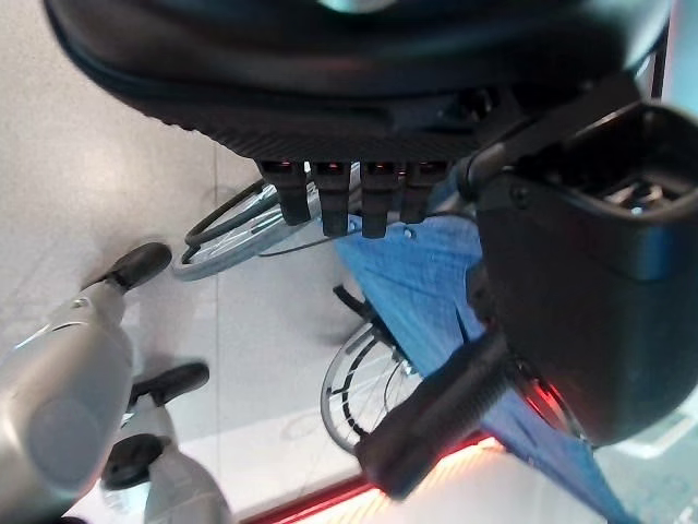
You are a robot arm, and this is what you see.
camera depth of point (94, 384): 10.8 inches
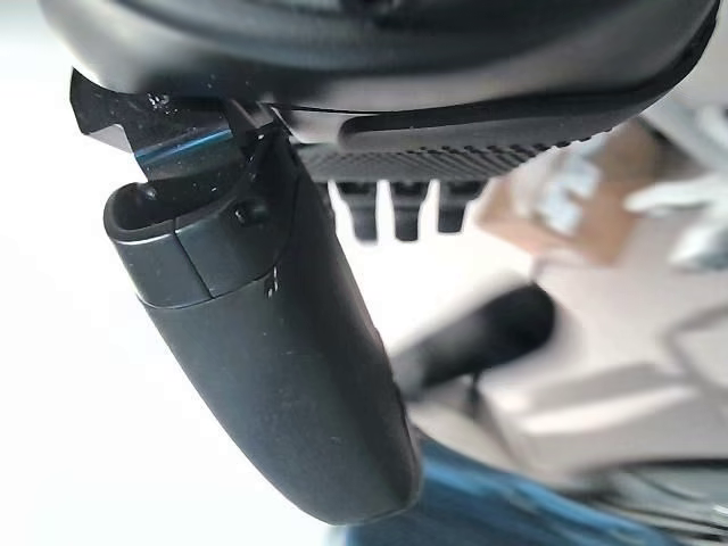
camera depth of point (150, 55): 1.8 inches
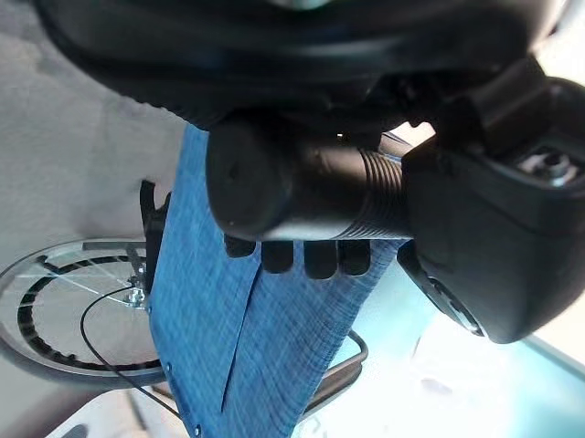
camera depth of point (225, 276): 11.8 inches
